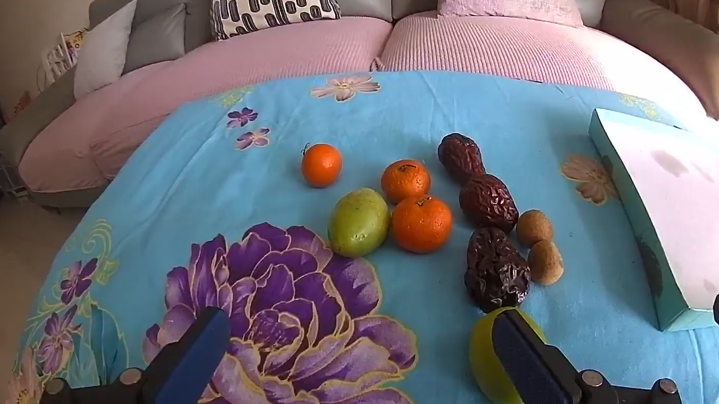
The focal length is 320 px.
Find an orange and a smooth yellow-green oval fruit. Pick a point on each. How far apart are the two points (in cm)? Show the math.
Orange: pixel (423, 219), depth ≈ 18.8 cm
Smooth yellow-green oval fruit: pixel (360, 217), depth ≈ 19.2 cm
Offset across the image ≈ 3.8 cm
Depth offset = 19.2 - 18.8 = 0.4 cm
Total distance = √(offset across the image² + depth offset²) = √(3.8² + 0.4²) = 3.8 cm
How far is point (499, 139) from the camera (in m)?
0.276
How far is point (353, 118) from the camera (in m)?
0.327
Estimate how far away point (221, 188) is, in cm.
27.2
